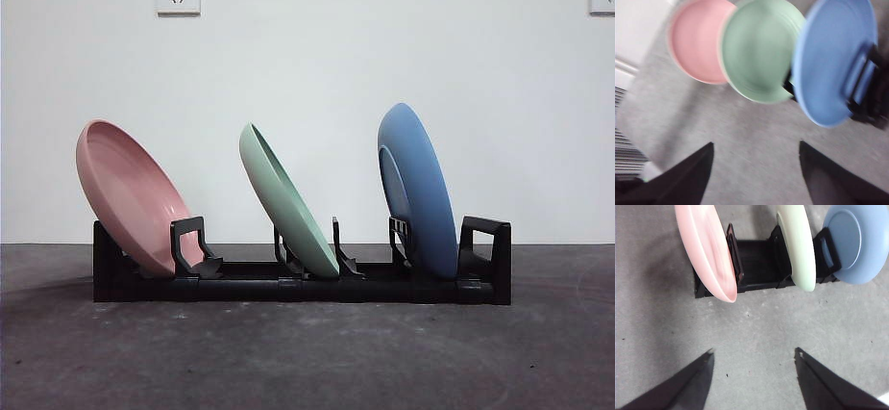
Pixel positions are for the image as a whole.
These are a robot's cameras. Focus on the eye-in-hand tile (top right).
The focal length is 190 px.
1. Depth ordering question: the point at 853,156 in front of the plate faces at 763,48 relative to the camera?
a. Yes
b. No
a
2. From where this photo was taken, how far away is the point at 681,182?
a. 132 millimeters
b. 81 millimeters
b
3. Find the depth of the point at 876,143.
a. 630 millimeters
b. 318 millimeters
b
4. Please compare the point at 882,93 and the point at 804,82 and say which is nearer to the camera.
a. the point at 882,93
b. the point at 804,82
b
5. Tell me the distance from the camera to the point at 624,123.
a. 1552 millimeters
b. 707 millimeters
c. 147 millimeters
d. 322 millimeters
b
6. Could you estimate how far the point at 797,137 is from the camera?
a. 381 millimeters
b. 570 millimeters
a
